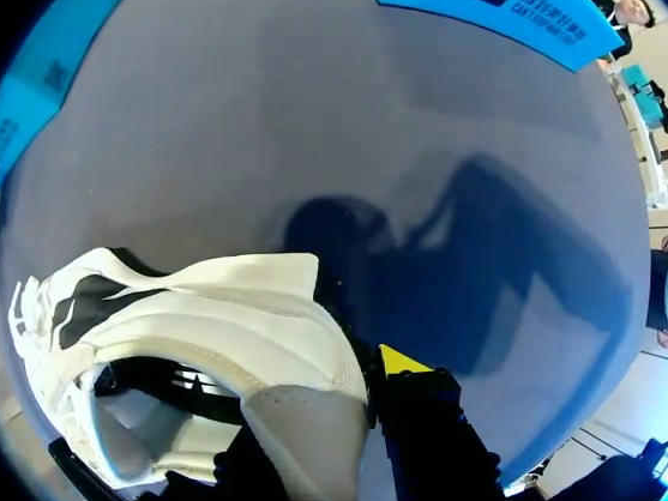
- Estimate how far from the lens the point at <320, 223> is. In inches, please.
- About 6.3 inches.
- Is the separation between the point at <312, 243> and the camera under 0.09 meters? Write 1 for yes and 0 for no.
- 0
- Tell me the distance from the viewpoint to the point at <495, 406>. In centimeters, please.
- I'd say 17.3 centimeters.
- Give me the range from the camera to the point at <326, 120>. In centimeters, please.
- I'd estimate 15.8 centimeters.
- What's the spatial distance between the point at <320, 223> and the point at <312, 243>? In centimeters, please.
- Estimated: 1.4 centimeters.
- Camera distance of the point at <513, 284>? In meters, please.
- Around 0.173 meters.
